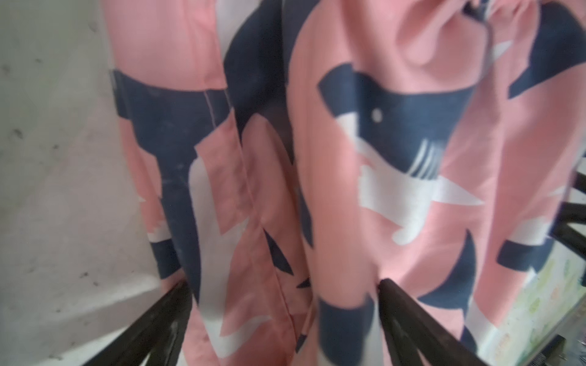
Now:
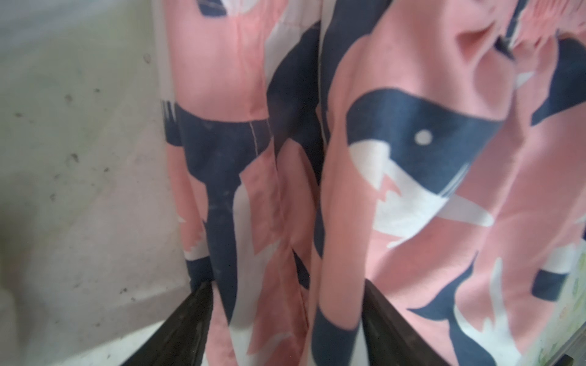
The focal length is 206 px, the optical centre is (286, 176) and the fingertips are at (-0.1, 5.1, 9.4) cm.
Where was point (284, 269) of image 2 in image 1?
[256, 250]
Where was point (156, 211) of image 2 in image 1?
[114, 191]
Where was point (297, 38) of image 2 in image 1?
[256, 2]
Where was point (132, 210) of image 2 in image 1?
[87, 190]
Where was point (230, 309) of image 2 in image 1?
[196, 290]
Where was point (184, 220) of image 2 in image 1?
[144, 200]
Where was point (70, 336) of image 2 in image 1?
[29, 323]
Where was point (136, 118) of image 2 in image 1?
[85, 92]
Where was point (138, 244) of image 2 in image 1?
[97, 226]
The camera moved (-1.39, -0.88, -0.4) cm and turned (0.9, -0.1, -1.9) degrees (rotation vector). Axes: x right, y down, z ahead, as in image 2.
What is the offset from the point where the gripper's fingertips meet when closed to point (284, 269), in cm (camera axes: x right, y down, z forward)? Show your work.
Match in image 1: (256, 250)
Lens distortion: small
Without the rotation = (256, 250) rotated by (-0.9, 0.1, 1.9) degrees = (254, 253)
Parallax in x = 254 - 284 = -30 px
Pixels from centre = 254 - 286 = -32 px
Depth = (focal length * move right - pixels from centre * move ahead) / parallax = (206 * (-1.39) - (-32) * (-0.4)) / (-30) = (-286.34 - 12.8) / (-30) = -299.14 / (-30) = 10.0 cm
Right of the camera ≈ -0.1 cm
Down from the camera ≈ 4.2 cm
From the fingertips = (right, down, depth) - fingertips = (-0.1, 4.2, 10.0) - (-0.1, 5.1, 9.4) = (0.0, -0.9, 0.6) cm
Is that point where the fingertips would close? maybe
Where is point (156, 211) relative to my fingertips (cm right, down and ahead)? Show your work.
Match in image 1: (114, 191)
Lens distortion: small
Without the rotation = (114, 191) rotated by (-0.9, 0.1, 1.9) degrees = (114, 189)
Parallax in x = 114 - 156 = -42 px
Pixels from centre = 114 - 286 = -172 px
Depth = (focal length * move right - pixels from centre * move ahead) / parallax = (206 * (-1.39) - (-172) * (-0.4)) / (-42) = (-286.34 - 68.8) / (-42) = -355.14 / (-42) = 8.5 cm
Right of the camera = (x - centre x) * depth / focal length = (156 - 286) * 8.5 / 206 = -5.4 cm
Down from the camera = (y - centre y) * depth / focal length = (211 - 176) * 8.5 / 206 = 1.4 cm
From the fingertips = (right, down, depth) - fingertips = (-5.4, 1.4, 8.5) - (-0.1, 5.1, 9.4) = (-5.3, -3.7, -0.9) cm
Is that point where the fingertips would close? no
